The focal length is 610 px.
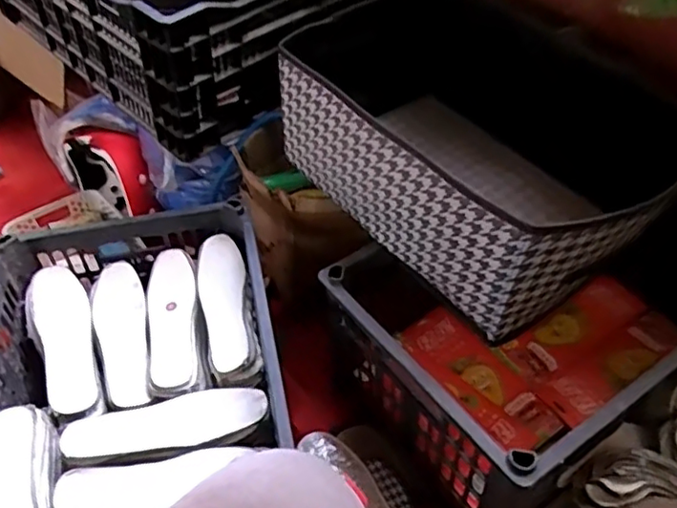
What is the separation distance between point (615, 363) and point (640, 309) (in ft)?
0.418

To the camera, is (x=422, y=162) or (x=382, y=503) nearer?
(x=422, y=162)

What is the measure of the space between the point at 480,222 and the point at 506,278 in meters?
0.067

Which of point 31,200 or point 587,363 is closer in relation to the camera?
point 587,363

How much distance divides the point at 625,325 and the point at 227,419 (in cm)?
61.1

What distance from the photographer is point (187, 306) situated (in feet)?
2.676

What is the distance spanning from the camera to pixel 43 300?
830mm

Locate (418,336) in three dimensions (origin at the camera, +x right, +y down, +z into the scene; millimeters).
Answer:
(120, 125, 930)

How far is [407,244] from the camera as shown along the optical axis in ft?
2.356

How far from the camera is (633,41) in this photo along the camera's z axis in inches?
32.63

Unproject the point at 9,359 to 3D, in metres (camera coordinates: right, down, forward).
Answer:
(-0.431, 0.138, 0.785)

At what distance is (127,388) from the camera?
0.736 metres

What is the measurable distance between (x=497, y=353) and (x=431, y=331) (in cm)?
10.0

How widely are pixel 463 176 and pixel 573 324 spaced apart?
0.279 m

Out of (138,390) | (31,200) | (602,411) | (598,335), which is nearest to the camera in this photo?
(602,411)

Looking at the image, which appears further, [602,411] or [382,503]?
[382,503]

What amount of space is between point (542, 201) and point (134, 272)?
22.99 inches

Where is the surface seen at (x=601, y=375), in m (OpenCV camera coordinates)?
(0.362, 0.168, 0.862)

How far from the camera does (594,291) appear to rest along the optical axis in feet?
3.187

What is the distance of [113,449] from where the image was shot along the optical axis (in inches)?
26.66

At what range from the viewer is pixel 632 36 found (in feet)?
2.706

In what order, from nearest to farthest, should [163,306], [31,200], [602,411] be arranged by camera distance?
[602,411] → [163,306] → [31,200]

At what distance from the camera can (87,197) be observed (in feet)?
3.979
